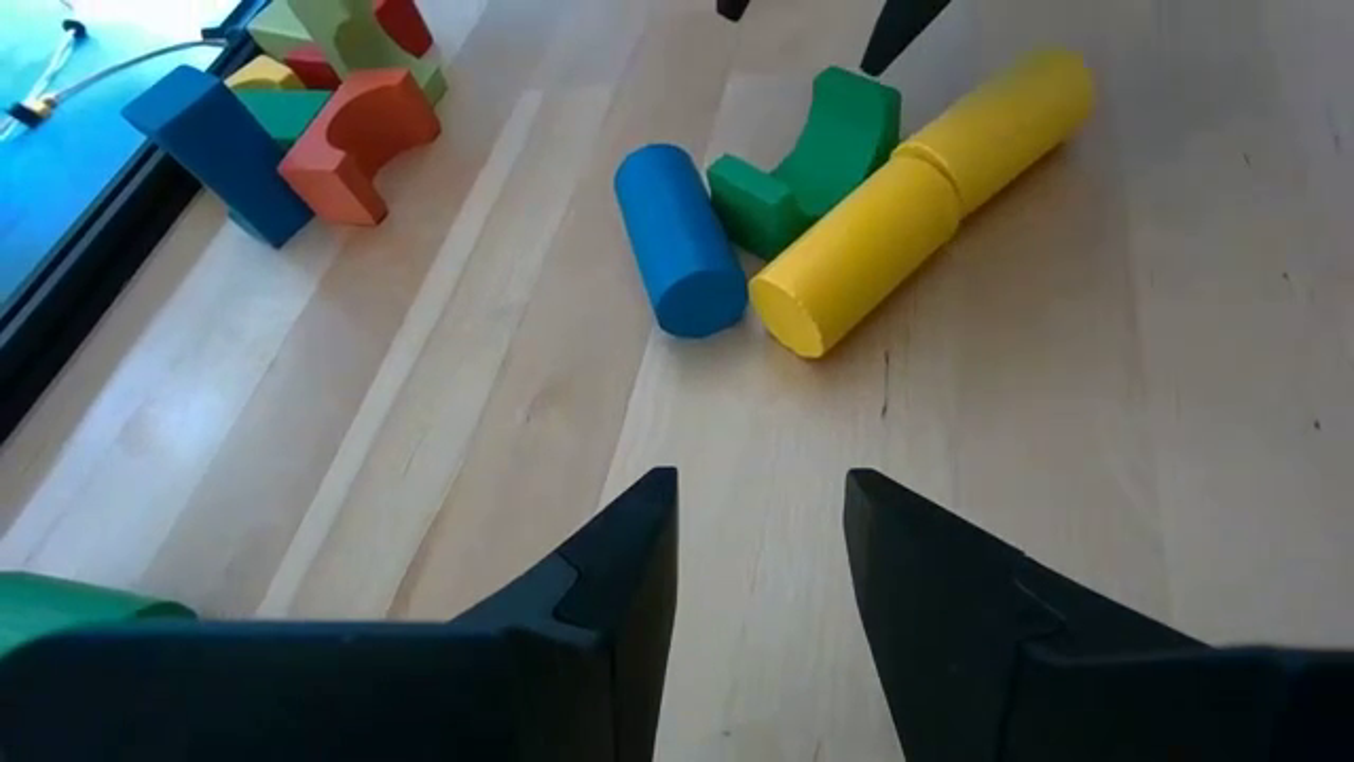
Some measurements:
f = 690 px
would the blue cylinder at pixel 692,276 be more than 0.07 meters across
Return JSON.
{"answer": false}

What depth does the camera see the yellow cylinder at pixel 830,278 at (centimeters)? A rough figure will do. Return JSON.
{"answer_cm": 19}

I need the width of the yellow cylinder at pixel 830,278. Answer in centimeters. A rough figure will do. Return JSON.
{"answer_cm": 3}

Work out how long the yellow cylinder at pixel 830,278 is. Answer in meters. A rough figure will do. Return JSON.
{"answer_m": 0.13}

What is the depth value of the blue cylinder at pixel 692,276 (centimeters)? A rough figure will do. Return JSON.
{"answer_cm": 19}

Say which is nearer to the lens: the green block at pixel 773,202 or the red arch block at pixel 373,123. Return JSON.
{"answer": "green block"}

